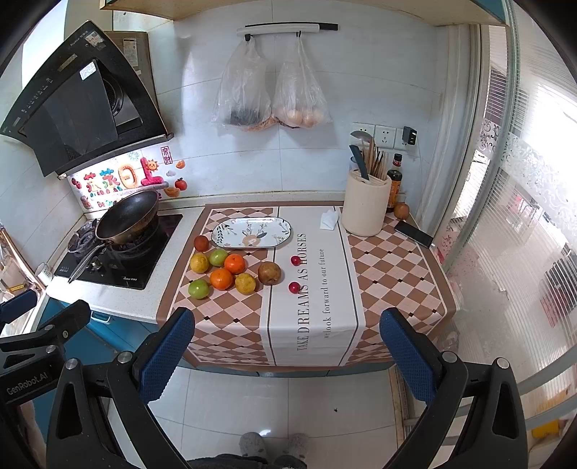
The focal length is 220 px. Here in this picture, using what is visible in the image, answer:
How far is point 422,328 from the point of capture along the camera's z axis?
549 millimetres

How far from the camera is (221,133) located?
0.727m

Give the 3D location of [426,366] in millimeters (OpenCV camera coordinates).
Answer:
(53, 46, 63)

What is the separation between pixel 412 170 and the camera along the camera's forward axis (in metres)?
0.803

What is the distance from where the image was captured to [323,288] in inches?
23.91

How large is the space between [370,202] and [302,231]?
0.258 metres

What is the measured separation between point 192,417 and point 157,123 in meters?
1.423

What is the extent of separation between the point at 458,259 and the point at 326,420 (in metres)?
1.007

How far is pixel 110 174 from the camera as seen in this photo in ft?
2.627

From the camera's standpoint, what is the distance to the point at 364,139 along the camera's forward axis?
61.8cm

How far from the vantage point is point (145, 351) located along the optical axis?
70 millimetres

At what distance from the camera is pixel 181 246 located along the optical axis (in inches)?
29.61

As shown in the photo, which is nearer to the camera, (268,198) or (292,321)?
(292,321)

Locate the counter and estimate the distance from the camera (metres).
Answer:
(185, 232), 0.814 metres

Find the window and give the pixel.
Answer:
(519,202)

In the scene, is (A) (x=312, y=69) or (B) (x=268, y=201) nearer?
(A) (x=312, y=69)

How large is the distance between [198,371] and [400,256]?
48.56 inches

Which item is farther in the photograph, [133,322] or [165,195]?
[165,195]

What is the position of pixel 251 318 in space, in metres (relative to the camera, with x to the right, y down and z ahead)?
(-0.091, 0.189, 0.545)
